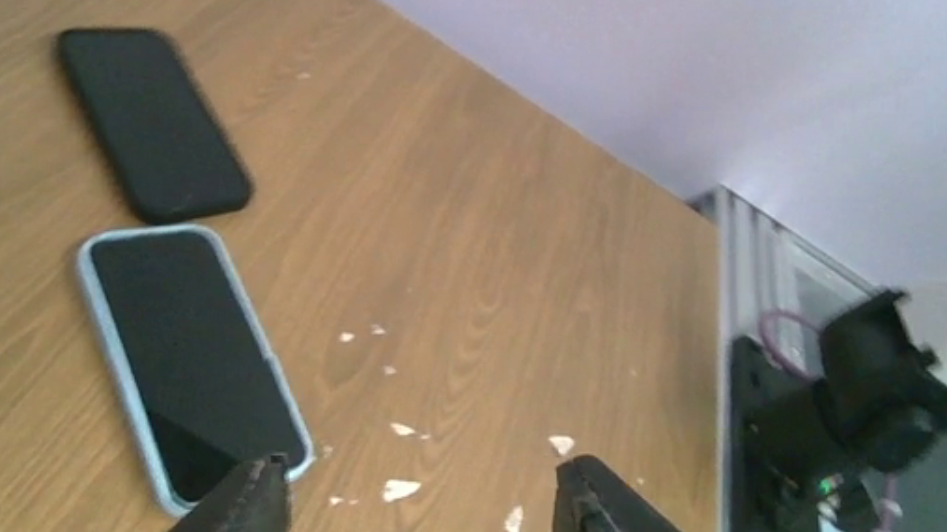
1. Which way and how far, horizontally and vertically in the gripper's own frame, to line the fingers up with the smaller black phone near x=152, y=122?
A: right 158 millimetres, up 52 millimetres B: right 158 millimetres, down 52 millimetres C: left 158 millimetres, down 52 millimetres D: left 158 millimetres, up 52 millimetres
C
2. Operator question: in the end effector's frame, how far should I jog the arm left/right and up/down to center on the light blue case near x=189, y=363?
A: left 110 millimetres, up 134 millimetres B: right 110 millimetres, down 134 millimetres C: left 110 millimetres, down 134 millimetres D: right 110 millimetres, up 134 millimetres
C
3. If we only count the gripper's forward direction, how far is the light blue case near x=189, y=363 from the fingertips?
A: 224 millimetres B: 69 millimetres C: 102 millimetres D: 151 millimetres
A
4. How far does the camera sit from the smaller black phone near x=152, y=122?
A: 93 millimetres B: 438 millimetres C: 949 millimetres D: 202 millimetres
B
